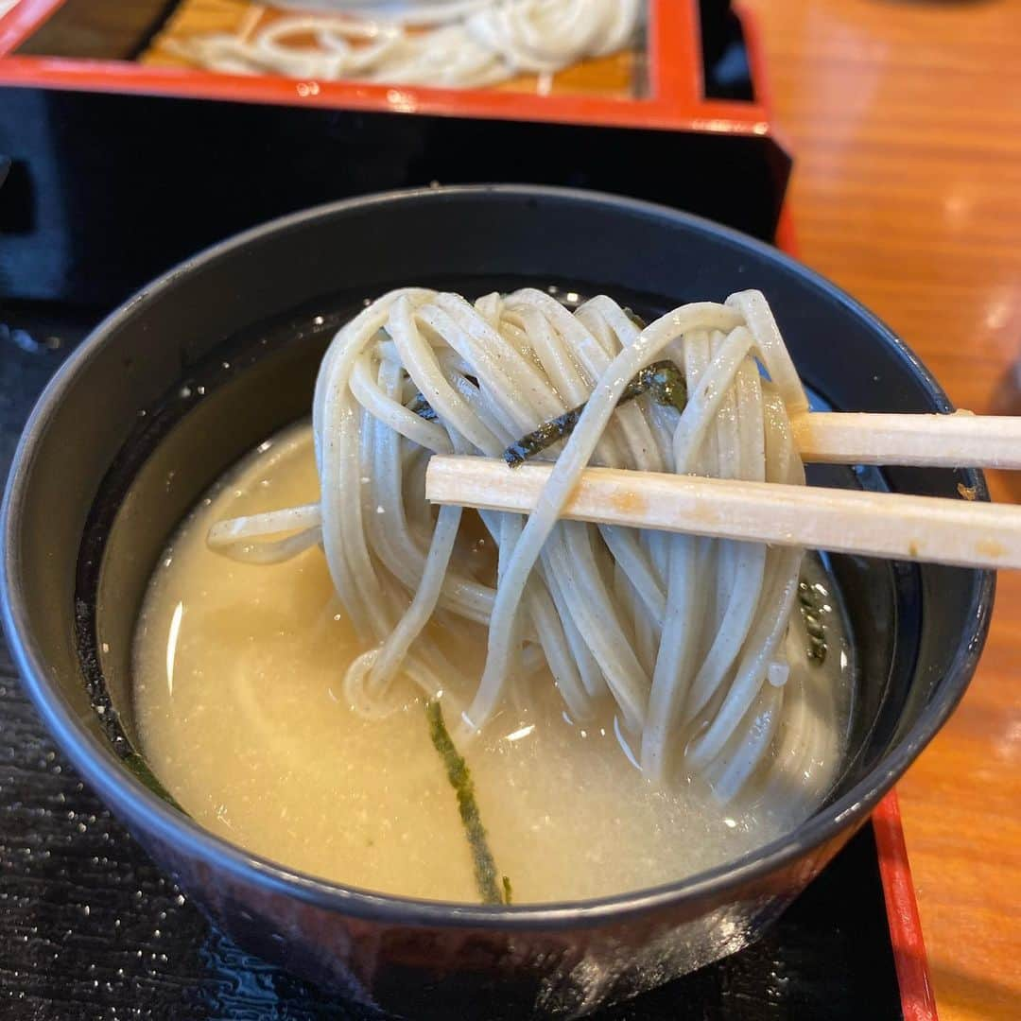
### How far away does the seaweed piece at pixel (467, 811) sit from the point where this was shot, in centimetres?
Roughly 14.9 cm from the viewpoint.

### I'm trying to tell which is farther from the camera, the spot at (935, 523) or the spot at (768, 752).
The spot at (768, 752) is further away.

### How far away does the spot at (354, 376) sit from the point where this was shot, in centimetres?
It's about 15.2 cm away.

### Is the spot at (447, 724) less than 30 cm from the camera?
Yes.

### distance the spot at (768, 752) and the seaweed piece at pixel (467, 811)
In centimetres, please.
They're about 3.2 cm apart.

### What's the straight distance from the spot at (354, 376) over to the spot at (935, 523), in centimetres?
I get 6.2 cm.

